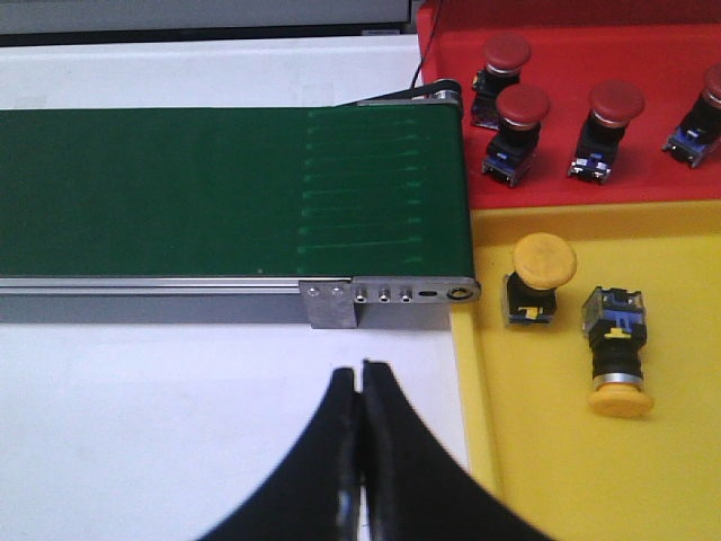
- Could you tell me whether the yellow button at (544,259) would fit into a gap 2cm wide? Write 1 for yes and 0 for no.
= 0
- For my lab report, what is the width of the red button at (524,104)? Measure in cm. Leave out the unit.
= 3.6
- Which is the far one, the yellow button at (544,259) or the red button at (524,104)?
= red button
- how far is it the red tray at (659,56) to the yellow button at (544,259)
Measure in cm. Leave out the unit.
= 32.2
